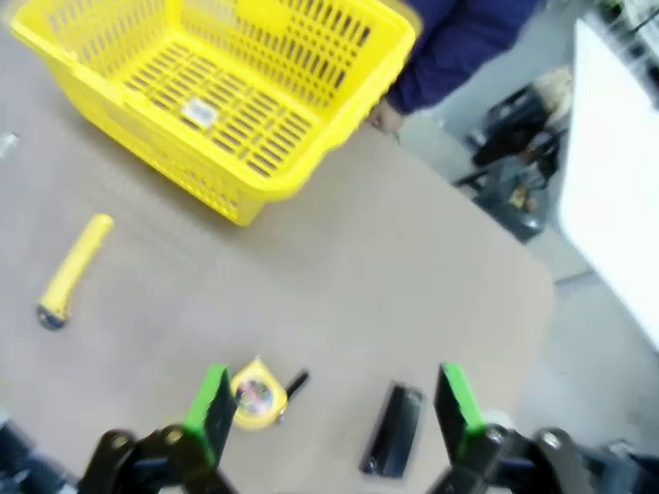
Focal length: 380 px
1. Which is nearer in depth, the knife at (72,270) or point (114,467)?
Going with point (114,467).
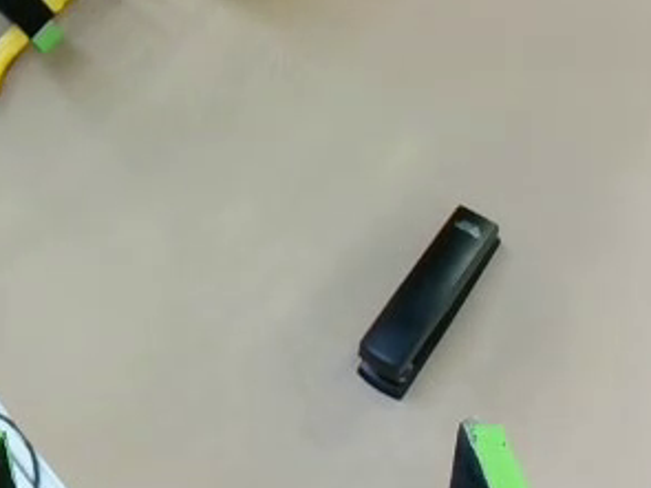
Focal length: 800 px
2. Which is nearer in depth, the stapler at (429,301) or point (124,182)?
Going with the stapler at (429,301).
